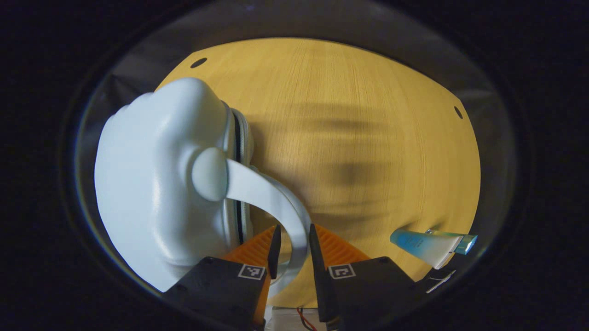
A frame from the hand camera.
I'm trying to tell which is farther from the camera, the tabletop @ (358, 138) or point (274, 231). the tabletop @ (358, 138)
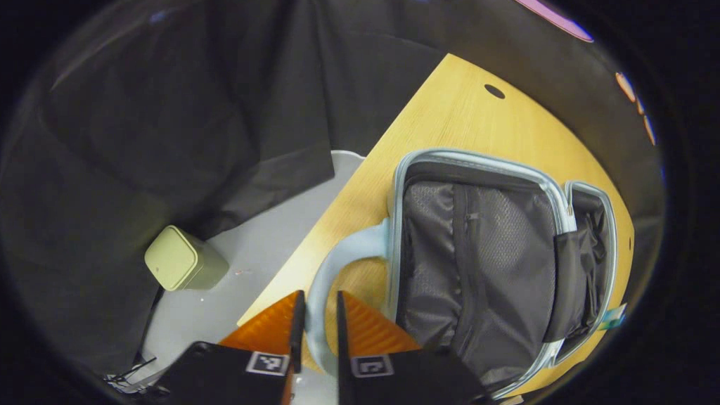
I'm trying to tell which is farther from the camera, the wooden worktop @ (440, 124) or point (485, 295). the wooden worktop @ (440, 124)
